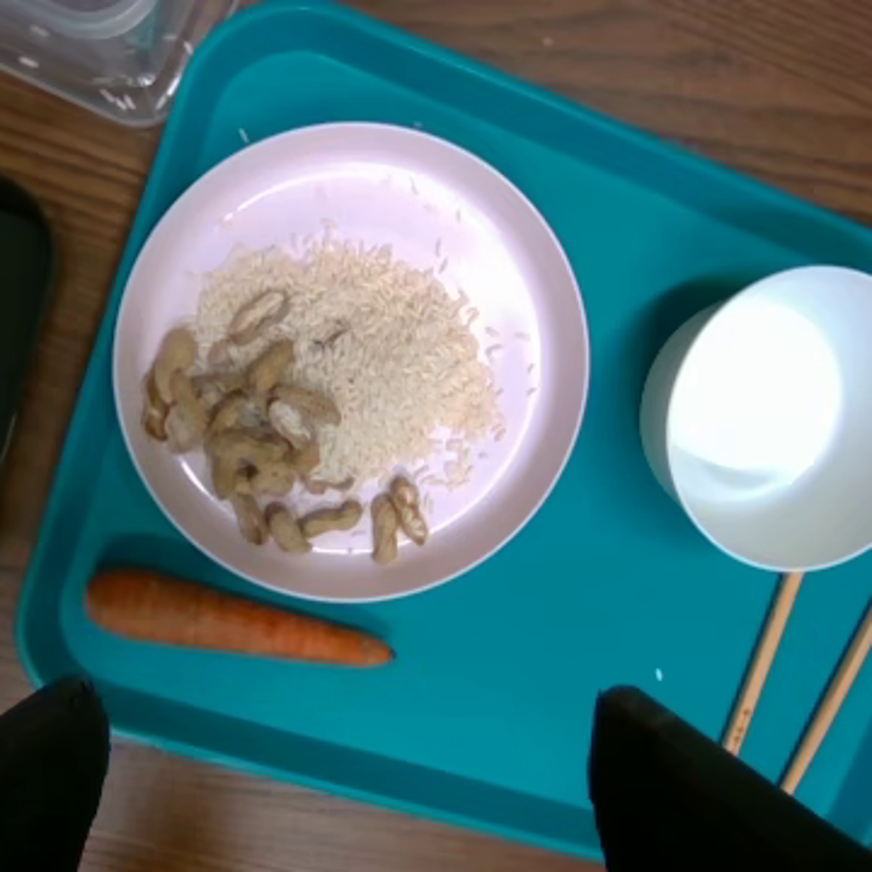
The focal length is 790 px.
> Given the gripper's current pointing direction, how far ahead of the fingertips is the white bowl seen at [793, 408]? (Unit: cm) Don't use digits.
Twenty-five centimetres
> Need the left-right offset of the white bowl seen at [793, 408] wrt the fingertips. (Unit: cm) Don't use digits.
Right: twenty centimetres
> If I want the fingers aimed exactly at the white plate seen at [366, 180], how do I shift them without going forward? (Unit: cm) Don't use digits.
Right: one centimetre, up: three centimetres
